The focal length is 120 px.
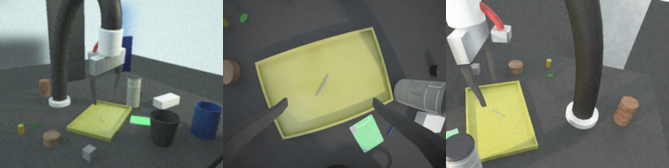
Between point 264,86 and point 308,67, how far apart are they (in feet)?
0.30

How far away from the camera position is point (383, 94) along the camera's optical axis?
0.791 ft

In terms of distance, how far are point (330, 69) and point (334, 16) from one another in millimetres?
104

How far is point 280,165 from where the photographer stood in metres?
0.23

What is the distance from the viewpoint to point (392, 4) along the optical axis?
0.23m

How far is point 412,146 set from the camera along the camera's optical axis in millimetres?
280

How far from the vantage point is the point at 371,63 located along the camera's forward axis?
0.23m

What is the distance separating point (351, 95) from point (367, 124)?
0.250ft

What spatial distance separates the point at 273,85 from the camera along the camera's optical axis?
208 mm

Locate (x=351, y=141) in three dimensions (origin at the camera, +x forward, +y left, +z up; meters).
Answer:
(0.246, -0.037, -0.127)

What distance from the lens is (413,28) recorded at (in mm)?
242

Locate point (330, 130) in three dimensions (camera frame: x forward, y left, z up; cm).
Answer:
(23.6, 0.8, -9.5)

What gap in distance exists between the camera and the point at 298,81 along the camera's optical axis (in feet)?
0.70

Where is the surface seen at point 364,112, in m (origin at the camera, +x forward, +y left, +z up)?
(0.228, -0.058, -0.056)

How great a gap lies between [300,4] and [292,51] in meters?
0.10

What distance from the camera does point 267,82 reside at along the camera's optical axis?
206 mm
